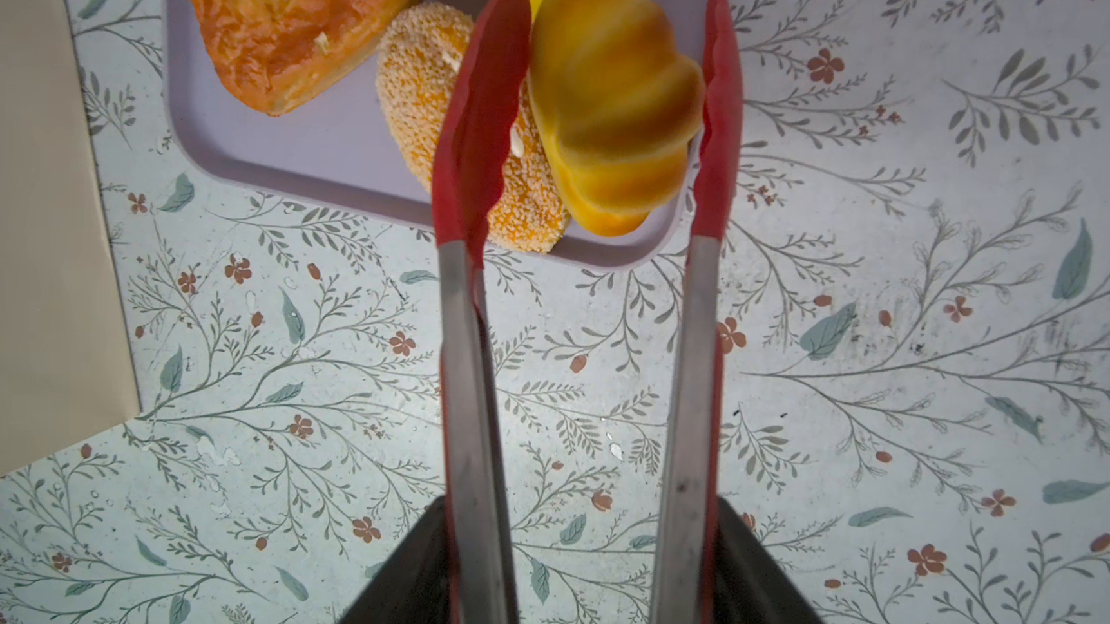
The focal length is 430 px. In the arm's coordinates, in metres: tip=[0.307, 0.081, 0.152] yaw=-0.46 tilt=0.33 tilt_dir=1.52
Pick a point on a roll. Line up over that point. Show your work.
Roll: at (610, 99)
Going straight down, the gripper lands at: (611, 329)
Gap right in the image ≈ 0.002 m
Gap up in the image ≈ 0.096 m
Image right, in the arm's axes = (cos(yaw), sin(yaw)) = (cos(-0.46), sin(-0.46)) = (0.896, -0.444)
Image up, in the arm's axes = (-sin(yaw), cos(yaw)) = (0.444, 0.896)
Move = gap right × image right + gap up × image up = 0.002 × (0.896, -0.444) + 0.096 × (0.444, 0.896) = (0.044, 0.085) m
New position = tip + move = (0.307, 0.081) + (0.044, 0.085) = (0.351, 0.166) m
Length of the move = √(0.044² + 0.085²) = 0.096 m
Already lined up (within 0.02 m)? 0.096 ≥ 0.02, so no
